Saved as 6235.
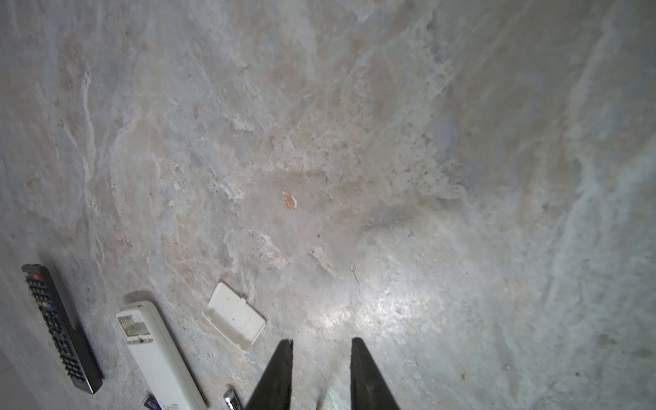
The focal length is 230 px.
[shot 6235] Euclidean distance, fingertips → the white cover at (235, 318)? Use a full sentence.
The distance from the fingertips to the white cover at (235, 318) is 11.9 centimetres.
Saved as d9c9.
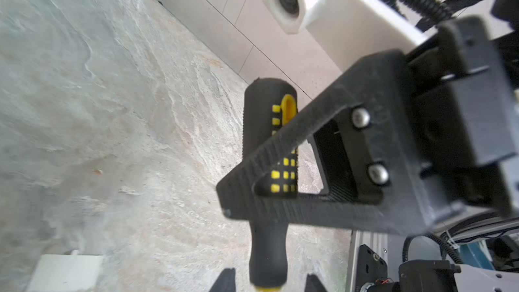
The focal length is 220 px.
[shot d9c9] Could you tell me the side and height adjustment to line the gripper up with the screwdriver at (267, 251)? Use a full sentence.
The sideways and vertical offset from the gripper's axis to the screwdriver at (267, 251) is 0.0 centimetres to the right and 0.6 centimetres up.
